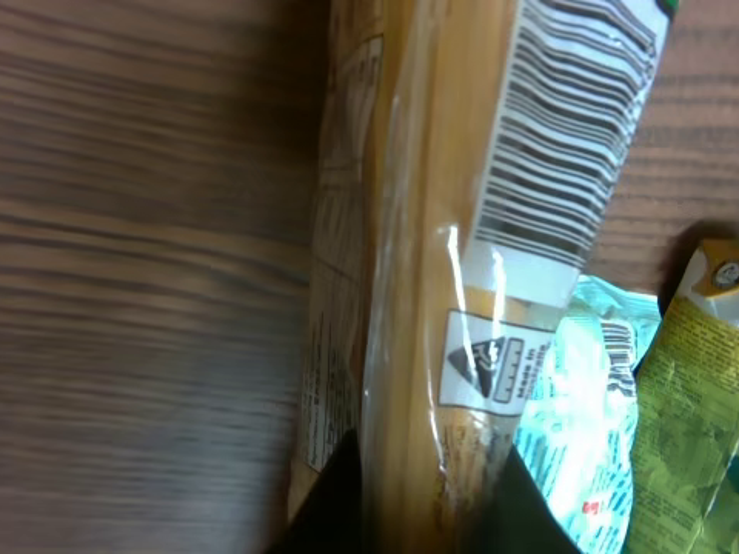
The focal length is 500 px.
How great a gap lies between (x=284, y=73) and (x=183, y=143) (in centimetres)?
3.6

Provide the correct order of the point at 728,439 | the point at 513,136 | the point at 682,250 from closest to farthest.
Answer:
the point at 513,136
the point at 728,439
the point at 682,250

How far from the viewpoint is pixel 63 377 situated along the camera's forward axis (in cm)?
16.7

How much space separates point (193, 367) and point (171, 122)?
0.077 m

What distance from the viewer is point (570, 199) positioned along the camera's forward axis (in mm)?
68

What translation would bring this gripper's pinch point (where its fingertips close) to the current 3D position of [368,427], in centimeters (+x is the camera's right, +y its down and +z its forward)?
(-0.7, -1.3, -2.7)

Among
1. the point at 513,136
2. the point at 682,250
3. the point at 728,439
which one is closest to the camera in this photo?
the point at 513,136

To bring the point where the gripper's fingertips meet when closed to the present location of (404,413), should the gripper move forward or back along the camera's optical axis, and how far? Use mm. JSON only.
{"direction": "back", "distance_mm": 29}

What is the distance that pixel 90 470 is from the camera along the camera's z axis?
0.175 meters

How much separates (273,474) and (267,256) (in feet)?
0.260

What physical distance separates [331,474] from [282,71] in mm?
119

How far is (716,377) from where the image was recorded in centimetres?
15.3

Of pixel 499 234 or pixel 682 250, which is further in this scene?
pixel 682 250

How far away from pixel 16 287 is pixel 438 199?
150 millimetres

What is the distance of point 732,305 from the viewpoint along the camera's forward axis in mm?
147

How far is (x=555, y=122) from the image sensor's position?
64mm

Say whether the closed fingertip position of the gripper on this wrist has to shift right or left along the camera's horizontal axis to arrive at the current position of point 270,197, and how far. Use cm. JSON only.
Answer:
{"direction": "left", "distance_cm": 3.7}

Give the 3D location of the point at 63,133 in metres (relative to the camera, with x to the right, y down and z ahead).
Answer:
(-0.087, -0.041, 0.149)

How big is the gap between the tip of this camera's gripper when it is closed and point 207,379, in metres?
0.097

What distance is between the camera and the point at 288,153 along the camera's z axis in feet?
0.510

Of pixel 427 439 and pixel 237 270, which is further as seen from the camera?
pixel 237 270

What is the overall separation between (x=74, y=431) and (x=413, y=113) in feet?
0.542

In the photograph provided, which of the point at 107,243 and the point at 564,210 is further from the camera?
the point at 107,243

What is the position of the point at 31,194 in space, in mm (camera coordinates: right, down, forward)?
(-98, -24, 153)

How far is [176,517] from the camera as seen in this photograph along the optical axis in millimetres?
182

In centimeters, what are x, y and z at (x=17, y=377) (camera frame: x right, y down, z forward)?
(-11.0, 3.2, 16.5)

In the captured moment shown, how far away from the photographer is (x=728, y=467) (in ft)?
0.500
